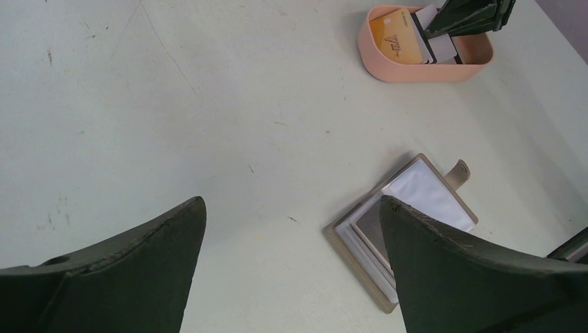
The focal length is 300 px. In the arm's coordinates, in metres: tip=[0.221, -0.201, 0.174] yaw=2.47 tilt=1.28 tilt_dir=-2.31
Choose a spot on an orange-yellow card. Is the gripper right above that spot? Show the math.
Orange-yellow card: pixel (392, 30)
Where the gripper would land: (257, 246)
Error right in the image ≈ 0.166 m
Error up in the image ≈ 0.288 m
Image right, in the arm's axes = (cos(yaw), sin(yaw)) = (cos(2.47), sin(2.47)) = (-0.783, 0.622)
Image up, in the arm's axes = (-sin(yaw), cos(yaw)) = (-0.622, -0.783)
Move = error right × image right + error up × image up = 0.166 × (-0.783, 0.622) + 0.288 × (-0.622, -0.783) = (-0.309, -0.122) m
Target = tip + move = (0.221, -0.201) + (-0.309, -0.122) = (-0.088, -0.323) m
Distance to move = √((-0.309)² + (-0.122)²) = 0.332 m
Lined up (within 0.02 m)? 0.332 ≥ 0.02, so no
